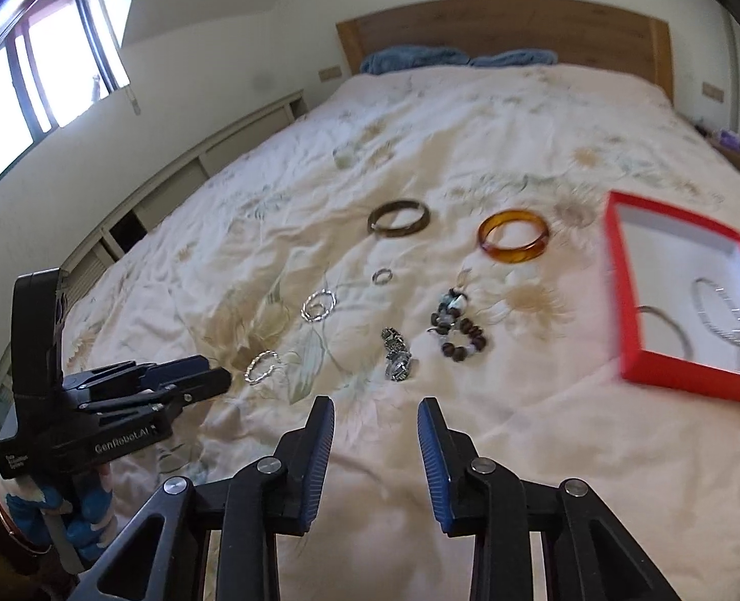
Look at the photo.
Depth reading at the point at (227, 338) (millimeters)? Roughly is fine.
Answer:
Roughly 308 mm
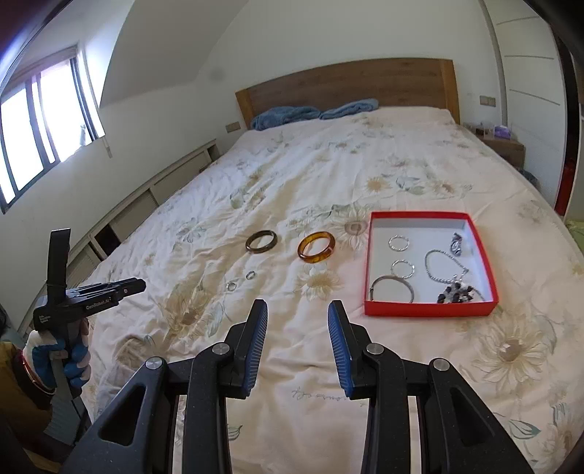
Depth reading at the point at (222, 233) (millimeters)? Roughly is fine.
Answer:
Roughly 587 mm
